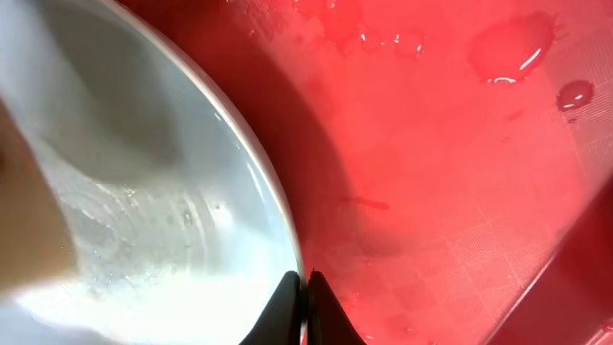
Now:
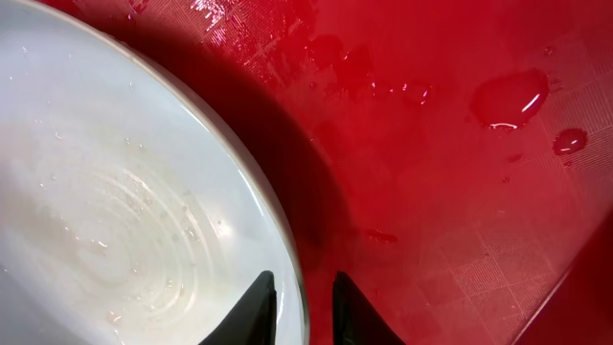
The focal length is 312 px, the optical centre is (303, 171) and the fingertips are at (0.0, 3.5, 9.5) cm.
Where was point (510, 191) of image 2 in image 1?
[510, 151]
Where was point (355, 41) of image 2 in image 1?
out of view
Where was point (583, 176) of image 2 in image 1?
[589, 133]
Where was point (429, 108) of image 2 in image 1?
[424, 62]
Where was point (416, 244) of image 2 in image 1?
[409, 212]
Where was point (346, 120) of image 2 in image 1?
[335, 77]
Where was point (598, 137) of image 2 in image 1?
[605, 89]
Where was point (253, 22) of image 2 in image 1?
out of view
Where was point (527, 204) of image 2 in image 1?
[527, 166]
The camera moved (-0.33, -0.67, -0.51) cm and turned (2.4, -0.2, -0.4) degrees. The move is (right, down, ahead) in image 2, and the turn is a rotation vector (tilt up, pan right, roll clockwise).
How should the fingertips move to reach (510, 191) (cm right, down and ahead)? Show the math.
In image 1: (510, 151)
Lens distortion: small
With the camera's turn undone = (510, 151) rotated by (-2.4, 0.2, 0.4) degrees = (511, 166)
Shift in y = 166 − 191 = -25 px
Pixels from centre = 166 − 171 = -5 px
Depth = (focal length × move down − pixels from centre × move ahead) / shift = (312 × (-0.67) − (-5) × (-0.51)) / (-25) = (-209.04 − 2.55) / (-25) = -211.59 / (-25) = 8.5 cm
Right of the camera = (x − centre x) × depth / focal length = (510 − 303) × 8.5 / 312 = 5.6 cm
Down from the camera = (y − centre y) × depth / focal length = (191 − 171) × 8.5 / 312 = 0.5 cm
From the fingertips = (right, down, depth) − fingertips = (5.6, 0.5, 8.5) − (0.0, 3.5, 9.5) = (5.6, -3.0, -1.0) cm
Between the fingers? no
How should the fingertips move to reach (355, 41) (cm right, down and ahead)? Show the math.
In image 1: out of view, so can't triangulate
Depth ≈ 7.8 cm
Right of the camera = (x − centre x) × depth / focal length = (355 − 303) × 7.8 / 312 = 1.3 cm
Down from the camera = (y − centre y) × depth / focal length = (41 − 171) × 7.8 / 312 = -3.2 cm
From the fingertips = (right, down, depth) − fingertips = (1.3, -3.2, 7.8) − (0.0, 3.5, 9.5) = (1.3, -6.7, -1.7) cm
Between the fingers? no
